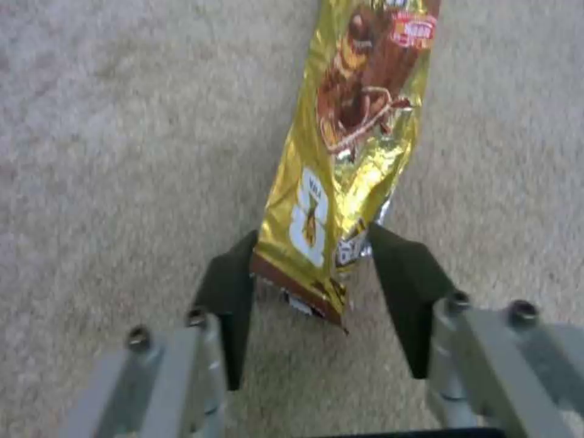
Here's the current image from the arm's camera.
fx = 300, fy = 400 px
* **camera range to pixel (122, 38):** 15.7 centimeters
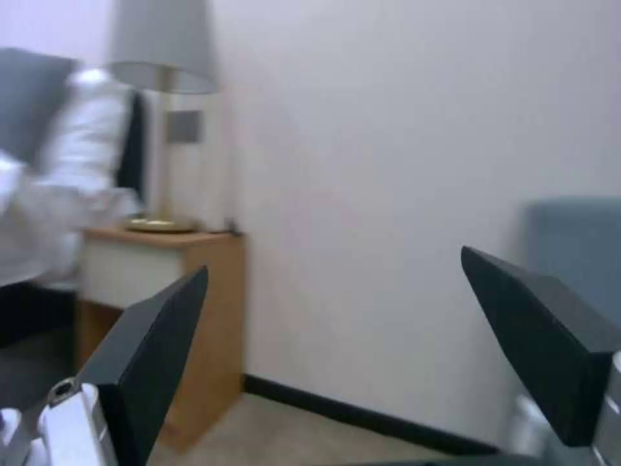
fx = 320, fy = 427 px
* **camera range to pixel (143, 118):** 124.4 centimeters
